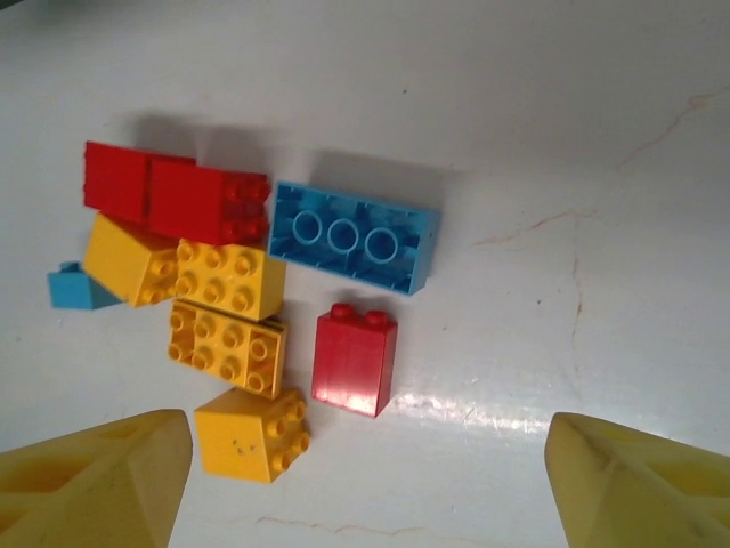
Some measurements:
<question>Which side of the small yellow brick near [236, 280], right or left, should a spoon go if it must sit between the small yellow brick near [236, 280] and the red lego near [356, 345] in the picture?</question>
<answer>right</answer>
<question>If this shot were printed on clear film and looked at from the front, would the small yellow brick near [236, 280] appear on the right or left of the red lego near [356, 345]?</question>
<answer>left</answer>
